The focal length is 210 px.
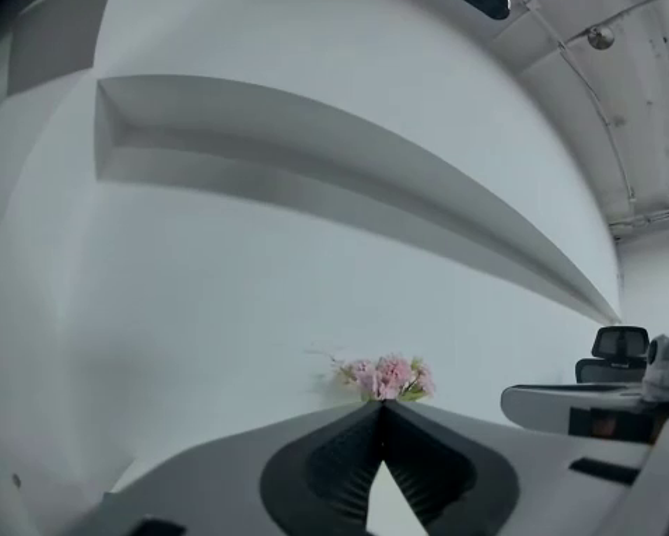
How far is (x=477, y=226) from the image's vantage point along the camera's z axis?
60.2 centimetres

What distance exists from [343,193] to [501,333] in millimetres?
681

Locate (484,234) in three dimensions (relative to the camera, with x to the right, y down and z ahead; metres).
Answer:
(0.510, -0.134, 0.616)

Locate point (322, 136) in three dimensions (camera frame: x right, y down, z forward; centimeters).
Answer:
(-3.2, -27.1, 41.6)

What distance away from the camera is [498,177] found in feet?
1.50

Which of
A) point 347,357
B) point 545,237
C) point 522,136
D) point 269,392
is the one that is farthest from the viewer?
point 522,136

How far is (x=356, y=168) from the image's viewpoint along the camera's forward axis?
19.44 inches

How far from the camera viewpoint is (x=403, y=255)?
19.78 inches

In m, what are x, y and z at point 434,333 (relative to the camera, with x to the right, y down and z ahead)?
(0.256, 0.168, 0.484)

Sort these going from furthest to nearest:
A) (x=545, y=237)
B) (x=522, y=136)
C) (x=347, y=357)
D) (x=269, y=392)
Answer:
1. (x=522, y=136)
2. (x=545, y=237)
3. (x=347, y=357)
4. (x=269, y=392)

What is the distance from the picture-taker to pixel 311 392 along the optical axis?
1.255ft

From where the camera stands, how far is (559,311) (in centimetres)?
73.7

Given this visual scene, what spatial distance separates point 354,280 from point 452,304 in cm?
29.8

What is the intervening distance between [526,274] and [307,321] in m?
0.90

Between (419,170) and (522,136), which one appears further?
(522,136)

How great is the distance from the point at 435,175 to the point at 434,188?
50mm

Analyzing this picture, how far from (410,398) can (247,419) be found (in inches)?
12.40

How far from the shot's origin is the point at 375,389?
298mm

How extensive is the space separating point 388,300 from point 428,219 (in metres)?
0.27

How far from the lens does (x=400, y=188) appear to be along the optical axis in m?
0.53

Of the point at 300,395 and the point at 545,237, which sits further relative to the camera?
the point at 545,237

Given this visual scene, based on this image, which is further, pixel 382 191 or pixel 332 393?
pixel 382 191

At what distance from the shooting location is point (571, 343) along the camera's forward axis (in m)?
0.76
